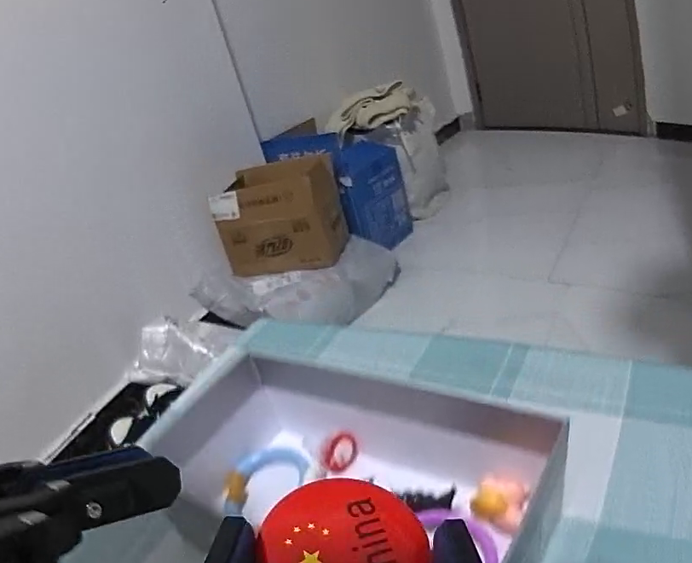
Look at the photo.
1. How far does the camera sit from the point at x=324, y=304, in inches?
The point at x=324, y=304 sits about 45.1 inches away.
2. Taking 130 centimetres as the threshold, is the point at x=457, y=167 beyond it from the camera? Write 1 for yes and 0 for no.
1
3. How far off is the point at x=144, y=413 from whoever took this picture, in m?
Estimated at 1.035 metres.
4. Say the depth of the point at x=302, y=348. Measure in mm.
Around 400 millimetres.
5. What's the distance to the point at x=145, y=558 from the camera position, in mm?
Estimated at 250 millimetres.
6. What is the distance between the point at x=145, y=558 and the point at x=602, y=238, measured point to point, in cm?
Around 138.3 centimetres.
